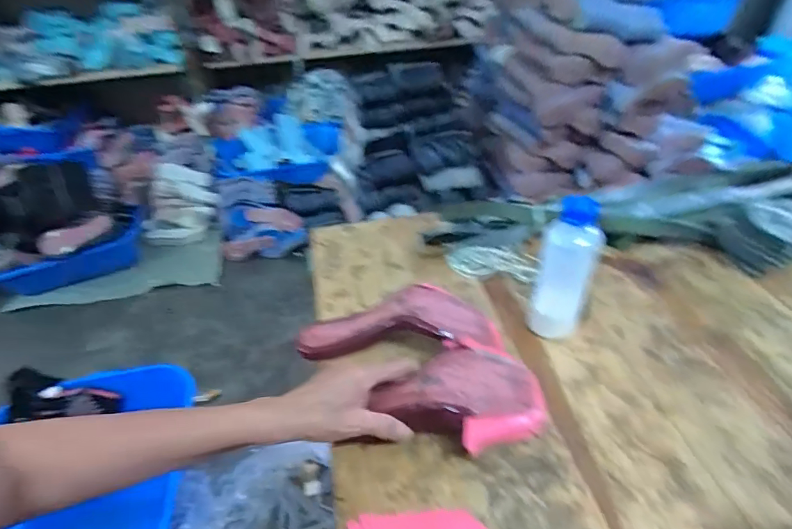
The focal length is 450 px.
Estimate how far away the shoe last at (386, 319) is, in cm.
55.5
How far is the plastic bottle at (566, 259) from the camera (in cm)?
52.7
